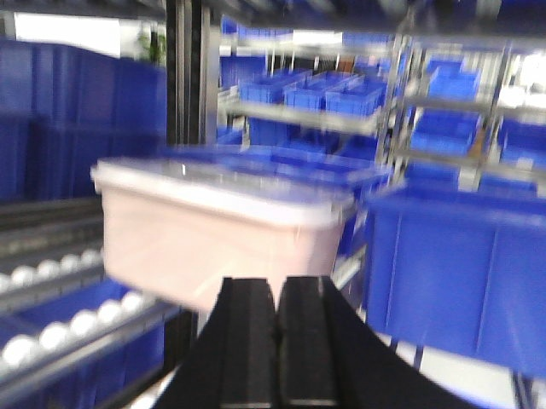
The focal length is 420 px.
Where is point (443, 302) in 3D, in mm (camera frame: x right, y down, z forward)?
(186, 123, 466)

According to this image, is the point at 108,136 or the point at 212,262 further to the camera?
the point at 108,136

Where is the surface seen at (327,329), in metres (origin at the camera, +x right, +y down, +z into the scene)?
(0.012, 0.031, 0.093)

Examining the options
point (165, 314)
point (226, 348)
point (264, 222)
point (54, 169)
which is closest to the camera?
point (226, 348)

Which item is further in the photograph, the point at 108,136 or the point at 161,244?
the point at 108,136

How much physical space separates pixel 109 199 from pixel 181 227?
10.6cm

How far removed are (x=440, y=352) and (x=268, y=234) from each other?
0.24m

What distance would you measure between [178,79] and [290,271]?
601 millimetres

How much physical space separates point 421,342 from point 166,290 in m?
0.30

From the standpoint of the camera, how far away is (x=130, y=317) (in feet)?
1.62

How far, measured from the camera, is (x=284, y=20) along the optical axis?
94.7cm

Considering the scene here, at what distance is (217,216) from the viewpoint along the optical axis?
43.8 centimetres

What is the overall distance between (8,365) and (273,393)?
15.72 inches

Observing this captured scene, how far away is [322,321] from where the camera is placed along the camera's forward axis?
0.10 m

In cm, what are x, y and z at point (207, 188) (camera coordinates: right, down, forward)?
(-6.7, -0.1, 43.2)

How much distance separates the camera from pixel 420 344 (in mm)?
483

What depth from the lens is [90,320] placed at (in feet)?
1.52

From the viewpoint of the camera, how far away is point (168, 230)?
472mm

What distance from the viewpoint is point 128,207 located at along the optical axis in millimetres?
490

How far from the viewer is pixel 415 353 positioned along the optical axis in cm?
48.8

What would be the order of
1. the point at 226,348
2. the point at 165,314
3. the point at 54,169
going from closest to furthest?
the point at 226,348 → the point at 165,314 → the point at 54,169

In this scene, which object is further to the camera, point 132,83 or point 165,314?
point 132,83

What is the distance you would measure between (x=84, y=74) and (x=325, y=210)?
61.6 cm
